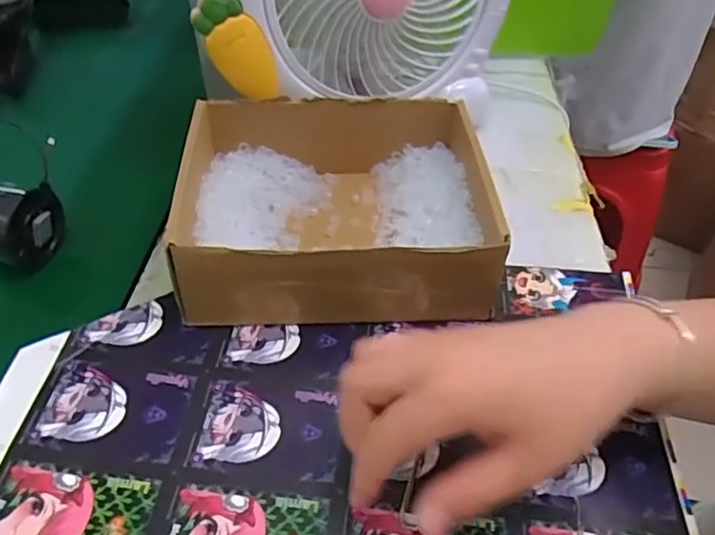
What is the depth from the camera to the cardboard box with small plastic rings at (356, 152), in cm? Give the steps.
Edge pixels: (164, 234), (509, 227)
Physical size across the view ~ 24.9 cm
Apparent size = sqrt((509 - 164)**2 + (234 - 227)**2) = 345 px
Focal length ~ 620 px
Depth = focal length * physical size / apparent size = 620 * 24.9 / 345 = 44.7 cm
